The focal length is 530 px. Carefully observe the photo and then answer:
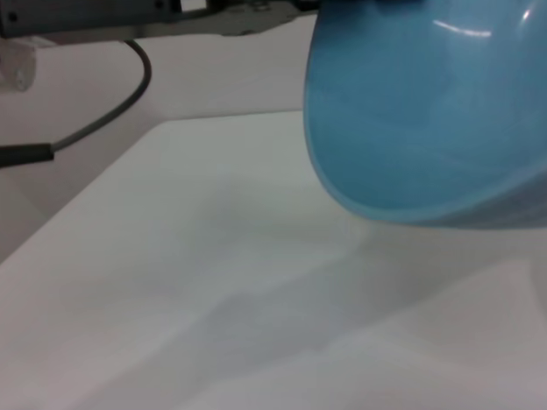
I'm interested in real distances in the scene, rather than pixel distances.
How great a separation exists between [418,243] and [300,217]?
0.110 m

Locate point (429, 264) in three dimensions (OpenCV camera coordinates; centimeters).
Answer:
(8.9, 3.4, 30.5)

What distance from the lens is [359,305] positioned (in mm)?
307

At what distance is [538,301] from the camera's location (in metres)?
0.253

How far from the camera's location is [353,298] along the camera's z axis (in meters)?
0.314

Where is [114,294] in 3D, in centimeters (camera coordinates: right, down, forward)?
(-13.5, 7.7, 45.6)

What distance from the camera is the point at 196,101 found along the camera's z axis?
667 mm

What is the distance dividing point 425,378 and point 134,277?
0.935ft

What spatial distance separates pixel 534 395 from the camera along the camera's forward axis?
22.1cm

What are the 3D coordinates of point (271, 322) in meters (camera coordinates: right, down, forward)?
(-0.001, 0.074, 0.333)

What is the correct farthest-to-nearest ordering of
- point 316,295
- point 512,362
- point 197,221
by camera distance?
point 197,221 → point 316,295 → point 512,362

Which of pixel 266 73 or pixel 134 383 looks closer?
pixel 134 383

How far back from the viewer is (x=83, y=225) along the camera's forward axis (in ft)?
2.005

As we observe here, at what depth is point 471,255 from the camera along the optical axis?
0.967 feet

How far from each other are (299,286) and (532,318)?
5.61 inches

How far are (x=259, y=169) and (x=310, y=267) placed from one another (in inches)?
6.76

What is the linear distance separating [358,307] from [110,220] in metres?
0.361

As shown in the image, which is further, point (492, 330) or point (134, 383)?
point (134, 383)

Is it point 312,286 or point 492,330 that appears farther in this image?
point 312,286

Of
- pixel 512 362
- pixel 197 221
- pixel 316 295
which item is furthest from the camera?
pixel 197 221

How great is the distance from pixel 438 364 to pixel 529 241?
3.36 inches

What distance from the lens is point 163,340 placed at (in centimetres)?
37.3

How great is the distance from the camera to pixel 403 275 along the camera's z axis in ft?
1.012
